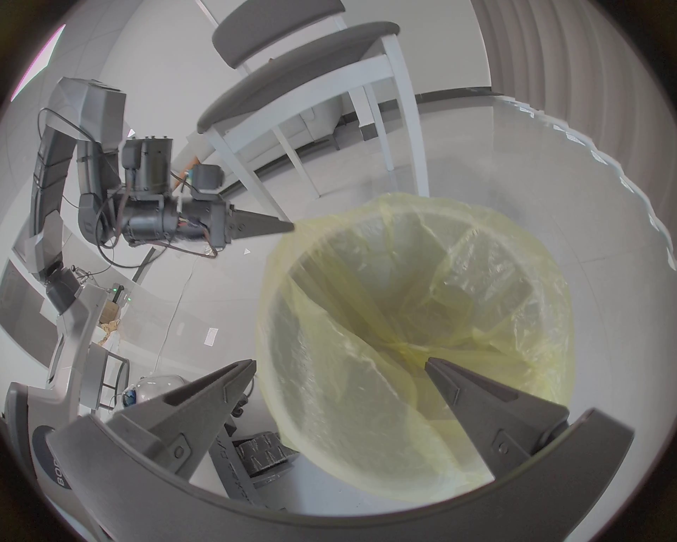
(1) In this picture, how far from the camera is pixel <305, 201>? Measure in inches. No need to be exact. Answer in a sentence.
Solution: The distance between the lens and pixel <305, 201> is 32 in.
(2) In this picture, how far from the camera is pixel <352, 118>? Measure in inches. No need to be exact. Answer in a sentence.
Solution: The distance between the lens and pixel <352, 118> is 55 in.
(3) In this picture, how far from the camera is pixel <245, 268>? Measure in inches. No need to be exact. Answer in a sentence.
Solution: The distance between the lens and pixel <245, 268> is 27 in.
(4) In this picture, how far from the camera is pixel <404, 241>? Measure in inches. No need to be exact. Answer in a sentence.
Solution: The distance between the lens and pixel <404, 241> is 8 in.
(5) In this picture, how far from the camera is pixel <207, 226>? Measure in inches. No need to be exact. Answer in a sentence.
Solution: The distance between the lens and pixel <207, 226> is 7 in.
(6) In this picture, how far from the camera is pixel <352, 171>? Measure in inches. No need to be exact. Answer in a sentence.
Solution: The distance between the lens and pixel <352, 171> is 31 in.
